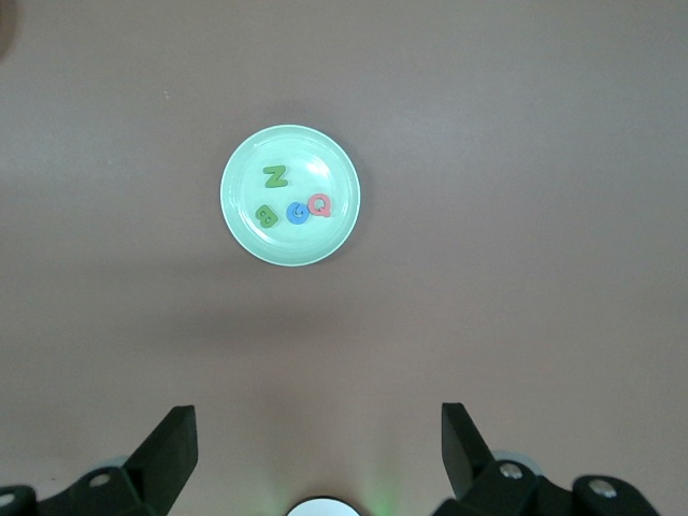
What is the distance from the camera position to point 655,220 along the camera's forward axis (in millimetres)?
611

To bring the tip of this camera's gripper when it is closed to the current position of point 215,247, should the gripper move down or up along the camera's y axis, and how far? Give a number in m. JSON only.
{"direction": "up", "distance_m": 0.078}

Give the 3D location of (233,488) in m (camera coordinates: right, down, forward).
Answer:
(-0.190, 0.387, 0.698)

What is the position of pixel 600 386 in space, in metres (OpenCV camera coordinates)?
(0.405, 0.202, 0.657)

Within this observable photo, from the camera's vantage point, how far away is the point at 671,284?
24.67 inches

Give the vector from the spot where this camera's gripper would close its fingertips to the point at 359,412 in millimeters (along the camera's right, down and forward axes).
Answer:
(32, 187, 507)

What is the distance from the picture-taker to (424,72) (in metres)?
0.581

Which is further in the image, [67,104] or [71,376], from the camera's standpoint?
[71,376]

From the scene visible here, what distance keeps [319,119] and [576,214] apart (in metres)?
0.402

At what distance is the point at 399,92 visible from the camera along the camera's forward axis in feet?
1.922

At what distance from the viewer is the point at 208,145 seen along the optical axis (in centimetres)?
60.2

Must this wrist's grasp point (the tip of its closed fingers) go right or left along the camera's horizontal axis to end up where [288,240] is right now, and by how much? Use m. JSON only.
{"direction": "left", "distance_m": 0.075}

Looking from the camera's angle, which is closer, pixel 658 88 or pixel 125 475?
pixel 125 475

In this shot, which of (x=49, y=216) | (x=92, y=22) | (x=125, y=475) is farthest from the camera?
(x=49, y=216)

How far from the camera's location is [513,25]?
0.568m

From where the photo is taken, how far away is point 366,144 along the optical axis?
0.599 meters

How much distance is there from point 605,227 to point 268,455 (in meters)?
0.640

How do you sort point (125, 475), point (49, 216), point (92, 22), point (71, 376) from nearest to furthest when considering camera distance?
1. point (125, 475)
2. point (92, 22)
3. point (49, 216)
4. point (71, 376)

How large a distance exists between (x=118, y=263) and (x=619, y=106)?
0.771 meters

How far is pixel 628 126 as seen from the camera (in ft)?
1.929

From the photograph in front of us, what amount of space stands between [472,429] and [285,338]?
1.789 feet

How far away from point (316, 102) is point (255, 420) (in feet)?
1.656

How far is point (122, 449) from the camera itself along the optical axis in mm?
688

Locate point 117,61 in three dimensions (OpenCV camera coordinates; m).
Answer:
(-0.324, -0.280, 0.583)

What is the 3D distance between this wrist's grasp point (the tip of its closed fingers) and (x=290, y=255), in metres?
0.458

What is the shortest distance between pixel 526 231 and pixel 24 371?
0.823 meters
